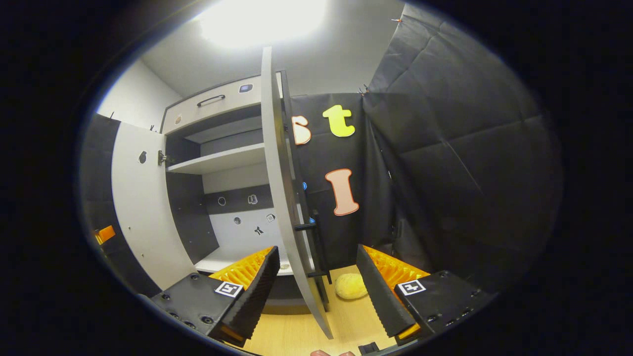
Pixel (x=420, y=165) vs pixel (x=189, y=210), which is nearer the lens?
Pretty sure it's pixel (x=189, y=210).
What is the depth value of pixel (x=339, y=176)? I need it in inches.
I'd say 35.4 in.
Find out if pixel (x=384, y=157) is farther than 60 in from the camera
No.
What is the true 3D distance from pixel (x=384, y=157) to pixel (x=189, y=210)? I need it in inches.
Looks like 39.7 in.
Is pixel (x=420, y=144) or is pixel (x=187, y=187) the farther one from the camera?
That would be pixel (x=420, y=144).
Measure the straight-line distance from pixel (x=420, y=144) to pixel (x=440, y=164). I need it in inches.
~5.3 in
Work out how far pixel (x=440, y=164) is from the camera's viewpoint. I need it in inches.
17.3 in, roughly.
